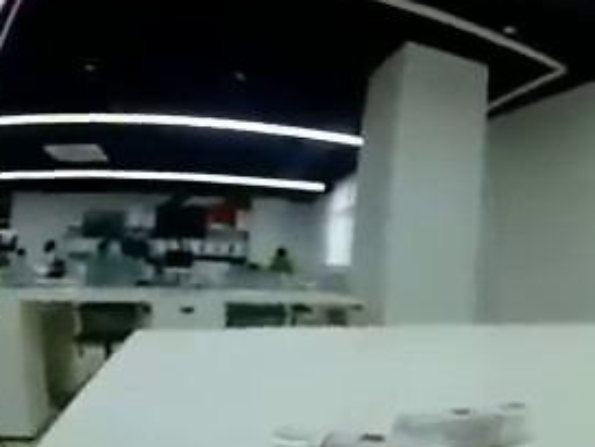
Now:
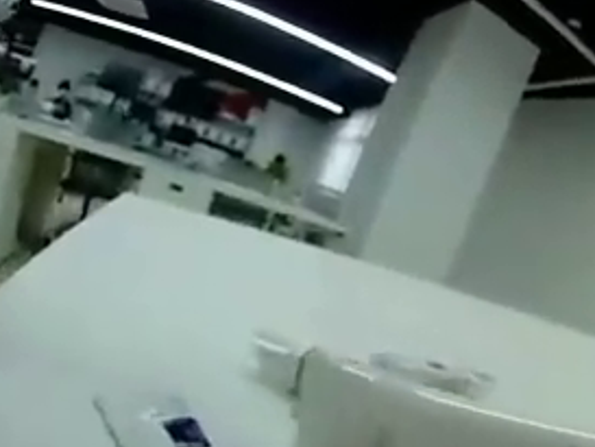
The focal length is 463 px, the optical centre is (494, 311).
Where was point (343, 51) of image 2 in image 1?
[304, 130]
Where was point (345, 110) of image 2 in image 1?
[327, 185]
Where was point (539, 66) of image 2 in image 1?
[492, 82]
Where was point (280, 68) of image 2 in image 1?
[251, 166]
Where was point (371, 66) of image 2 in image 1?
[335, 136]
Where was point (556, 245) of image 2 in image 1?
[568, 246]
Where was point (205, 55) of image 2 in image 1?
[176, 176]
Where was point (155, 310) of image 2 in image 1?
[179, 439]
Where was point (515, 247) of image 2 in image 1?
[530, 262]
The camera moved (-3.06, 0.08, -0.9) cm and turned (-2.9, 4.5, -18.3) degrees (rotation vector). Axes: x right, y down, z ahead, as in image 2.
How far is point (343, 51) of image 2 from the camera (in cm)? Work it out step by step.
Same point in image 1: (304, 130)
Lens distortion: too large to triangulate
Estimated depth ≈ 401.2 cm
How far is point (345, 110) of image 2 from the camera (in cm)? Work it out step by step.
Same point in image 1: (327, 185)
Lens distortion: too large to triangulate
Estimated depth ≈ 502.2 cm
